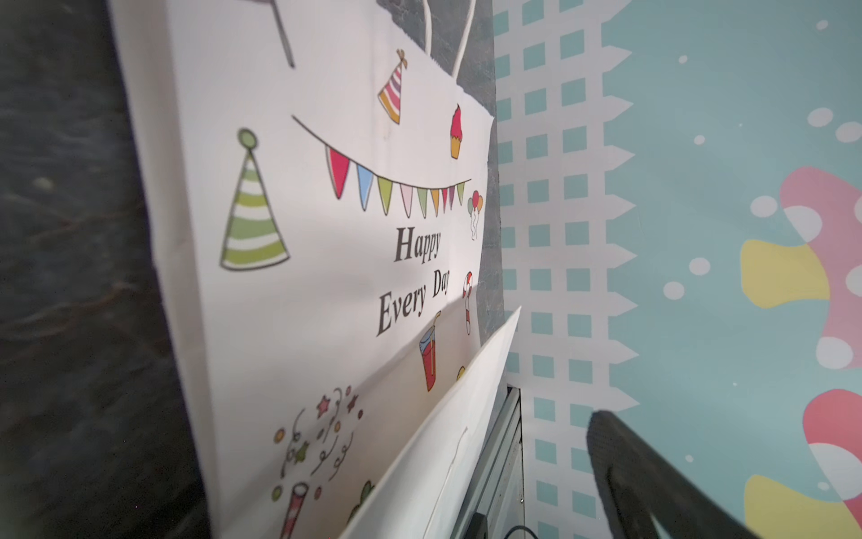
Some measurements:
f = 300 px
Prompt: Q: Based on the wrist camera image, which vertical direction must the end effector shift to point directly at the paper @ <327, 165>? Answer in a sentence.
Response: Seen from the hand camera, aiming at the paper @ <327, 165> calls for a shift up.

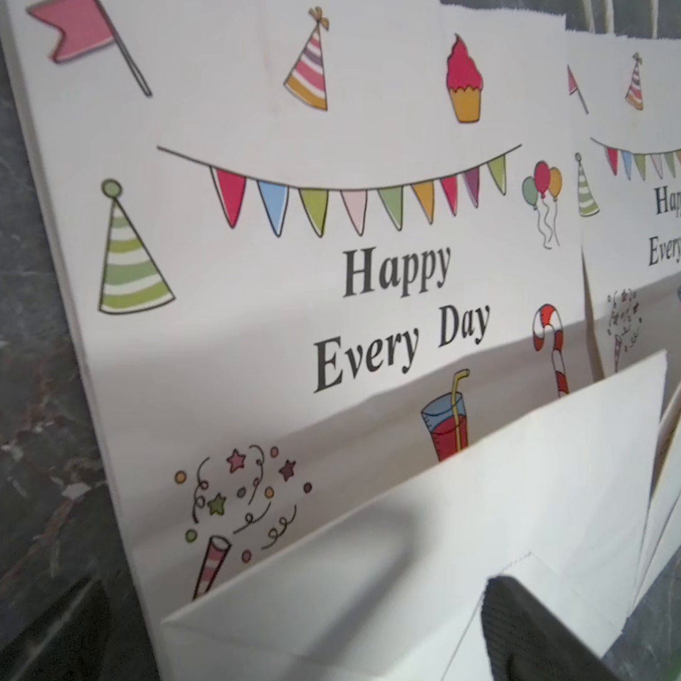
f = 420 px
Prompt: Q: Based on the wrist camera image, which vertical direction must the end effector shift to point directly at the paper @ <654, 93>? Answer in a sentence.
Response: Seen from the hand camera, aiming at the paper @ <654, 93> calls for a shift up.

